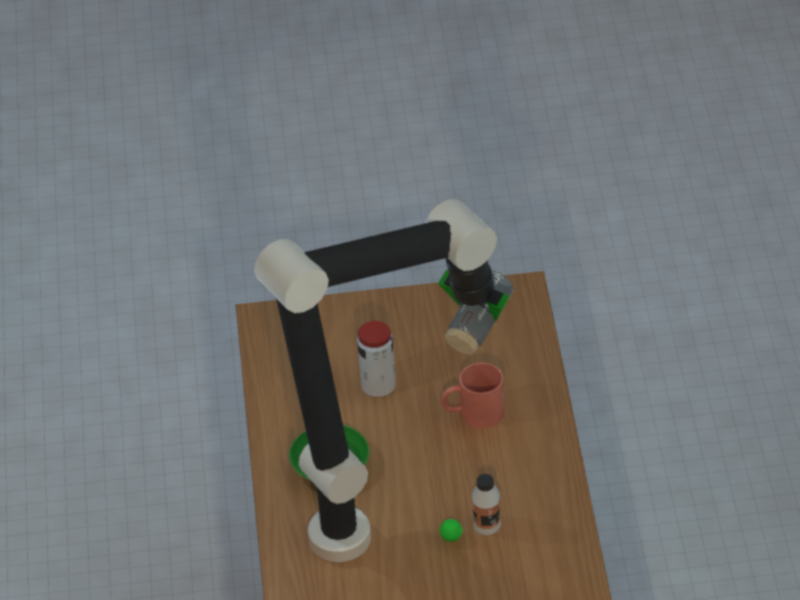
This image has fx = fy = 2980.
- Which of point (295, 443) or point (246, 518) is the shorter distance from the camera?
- point (295, 443)
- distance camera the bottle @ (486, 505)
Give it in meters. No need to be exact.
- 5.1 metres
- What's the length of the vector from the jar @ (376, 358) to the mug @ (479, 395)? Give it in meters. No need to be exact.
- 0.2 metres
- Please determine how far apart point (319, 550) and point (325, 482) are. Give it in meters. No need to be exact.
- 0.2 metres
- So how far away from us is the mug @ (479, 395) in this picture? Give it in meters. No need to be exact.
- 5.3 metres
